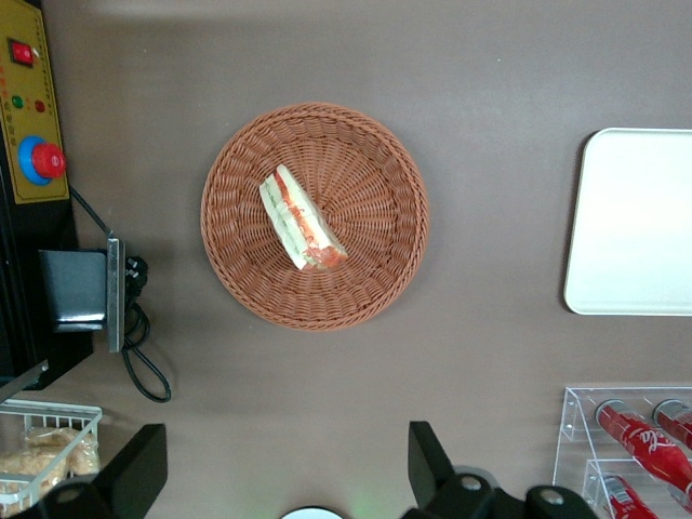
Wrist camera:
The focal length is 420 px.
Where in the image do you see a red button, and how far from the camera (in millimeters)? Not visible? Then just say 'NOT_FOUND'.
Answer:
50,161, 504mm
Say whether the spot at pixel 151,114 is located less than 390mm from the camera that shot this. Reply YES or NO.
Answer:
NO
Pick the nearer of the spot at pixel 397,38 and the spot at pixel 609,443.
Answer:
spot at pixel 397,38
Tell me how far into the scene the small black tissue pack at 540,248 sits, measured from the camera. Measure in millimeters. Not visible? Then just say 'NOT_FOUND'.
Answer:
NOT_FOUND
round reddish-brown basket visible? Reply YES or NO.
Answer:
YES
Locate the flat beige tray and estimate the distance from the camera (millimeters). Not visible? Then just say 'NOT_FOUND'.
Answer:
639,222, 597mm
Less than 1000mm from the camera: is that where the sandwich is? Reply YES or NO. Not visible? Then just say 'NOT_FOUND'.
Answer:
YES
